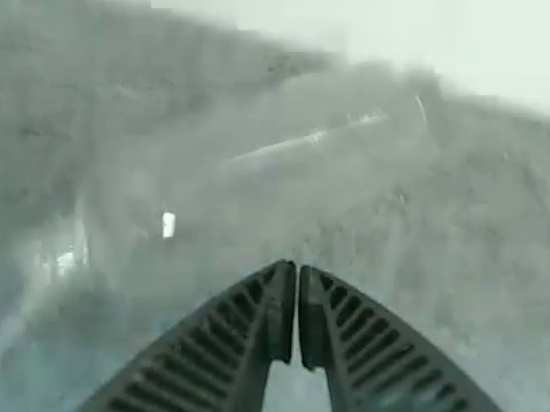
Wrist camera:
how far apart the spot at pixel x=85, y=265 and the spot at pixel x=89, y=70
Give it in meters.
Just about 0.073 m.
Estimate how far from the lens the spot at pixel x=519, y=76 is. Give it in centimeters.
Somewhere near 21.4 cm.
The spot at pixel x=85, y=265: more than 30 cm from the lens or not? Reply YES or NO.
NO.
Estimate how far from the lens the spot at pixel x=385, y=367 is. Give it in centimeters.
Estimated at 9.8 cm.
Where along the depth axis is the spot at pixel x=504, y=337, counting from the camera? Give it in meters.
The depth is 0.173 m.
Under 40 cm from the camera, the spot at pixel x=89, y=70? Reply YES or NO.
YES.
